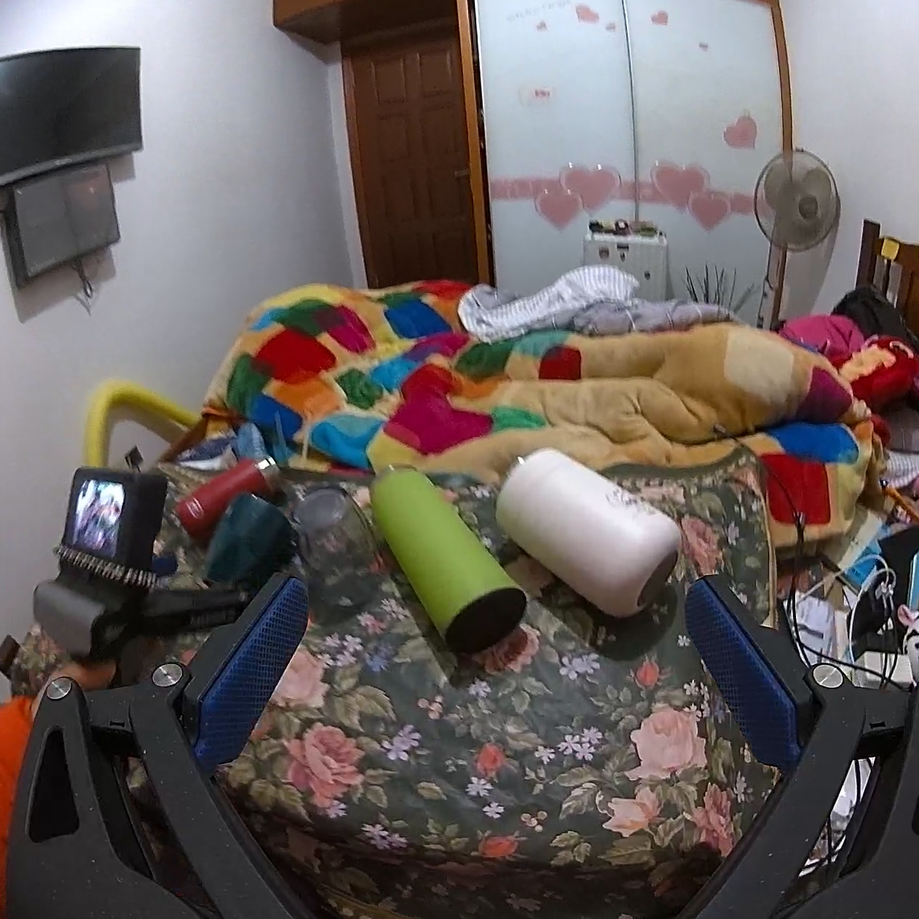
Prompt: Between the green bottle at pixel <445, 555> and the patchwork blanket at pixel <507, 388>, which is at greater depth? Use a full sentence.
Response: Between the green bottle at pixel <445, 555> and the patchwork blanket at pixel <507, 388>, the object deeper in the scene is the patchwork blanket.

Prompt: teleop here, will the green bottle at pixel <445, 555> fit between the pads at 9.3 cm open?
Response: yep

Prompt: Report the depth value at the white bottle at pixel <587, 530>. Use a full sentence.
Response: The camera sees the white bottle at pixel <587, 530> at a depth of 300 mm.

